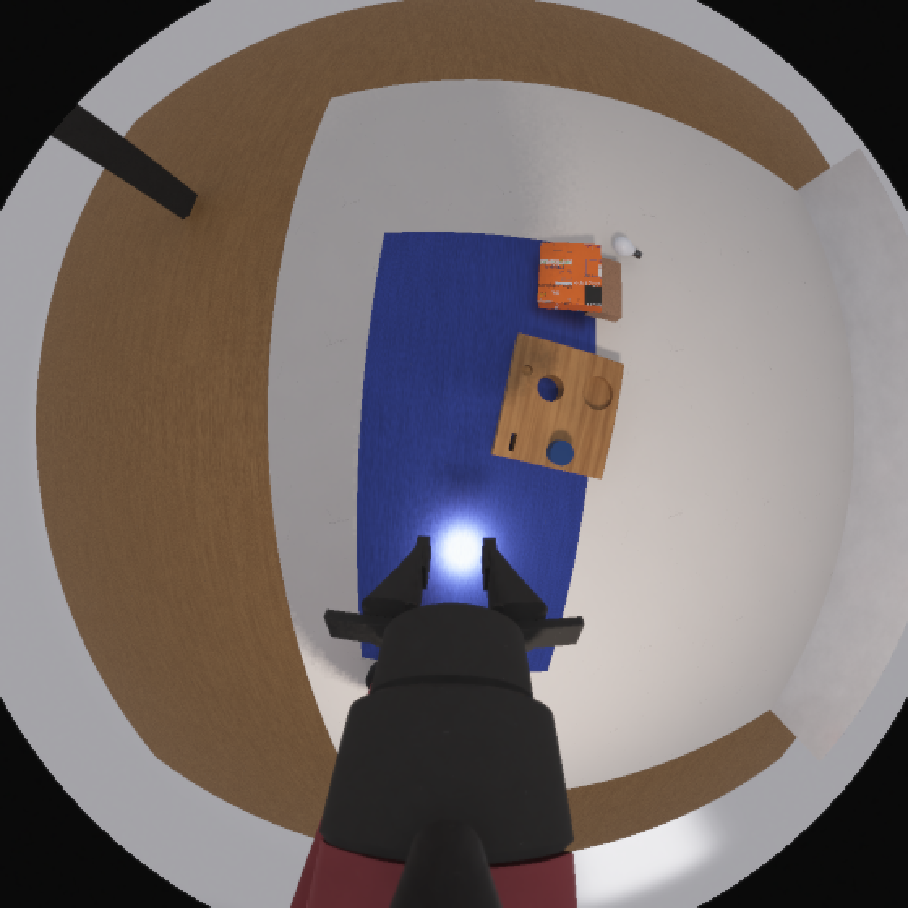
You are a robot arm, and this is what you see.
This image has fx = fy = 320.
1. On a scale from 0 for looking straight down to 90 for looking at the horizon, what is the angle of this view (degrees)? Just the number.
5
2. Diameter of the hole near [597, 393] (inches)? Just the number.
1.5
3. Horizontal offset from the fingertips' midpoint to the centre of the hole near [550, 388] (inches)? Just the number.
5.9
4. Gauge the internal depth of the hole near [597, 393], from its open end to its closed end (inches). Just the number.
0.3
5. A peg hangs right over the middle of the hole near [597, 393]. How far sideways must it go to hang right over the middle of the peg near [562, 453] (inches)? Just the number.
3.1
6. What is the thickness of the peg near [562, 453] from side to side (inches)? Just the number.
1.0
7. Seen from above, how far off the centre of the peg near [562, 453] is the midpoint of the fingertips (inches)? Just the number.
4.4
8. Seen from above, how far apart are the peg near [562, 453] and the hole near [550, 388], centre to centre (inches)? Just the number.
2.7
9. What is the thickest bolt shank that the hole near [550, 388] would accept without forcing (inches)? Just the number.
1.2
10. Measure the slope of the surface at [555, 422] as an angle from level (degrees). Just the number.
0
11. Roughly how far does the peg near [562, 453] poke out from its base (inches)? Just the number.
0.7
